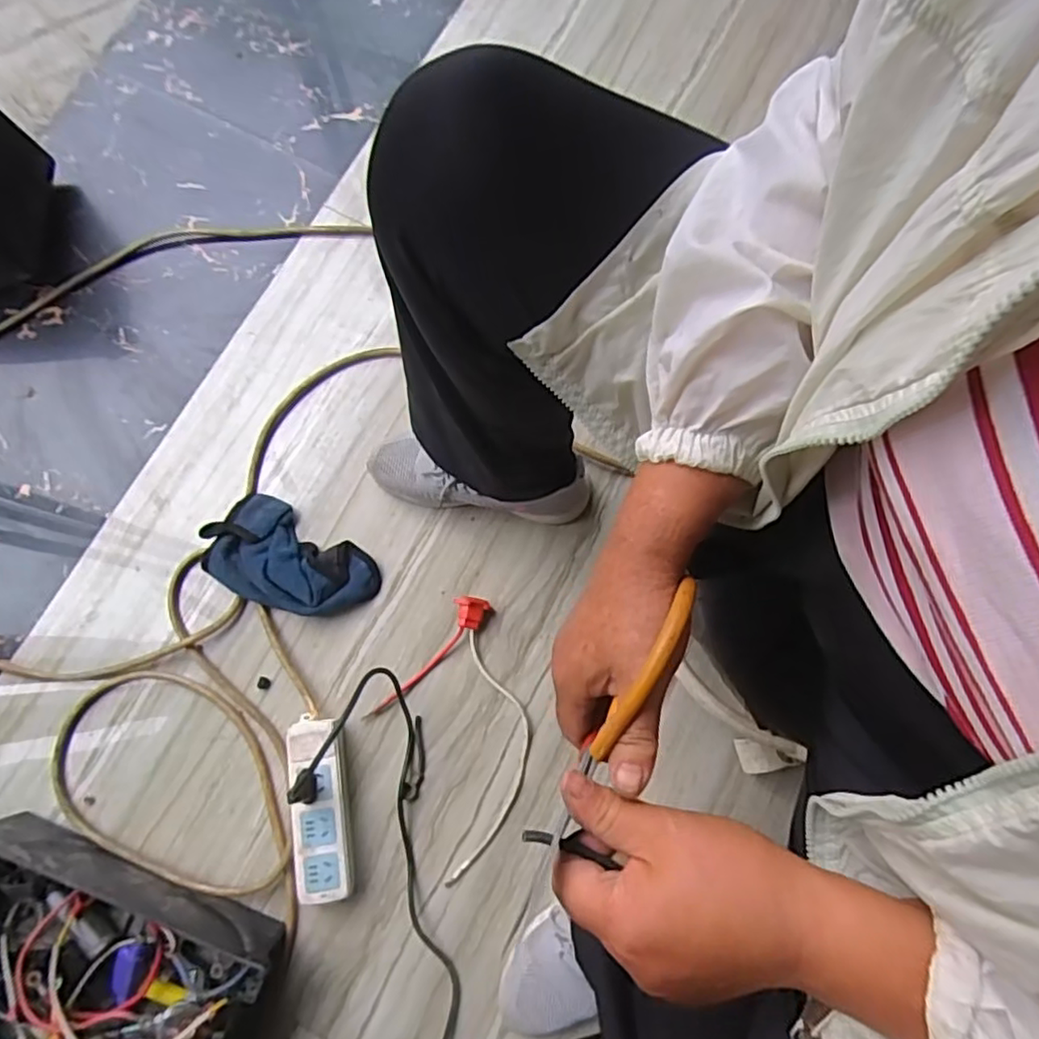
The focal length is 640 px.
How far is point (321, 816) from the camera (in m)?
0.644
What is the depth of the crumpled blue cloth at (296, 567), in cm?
71.7
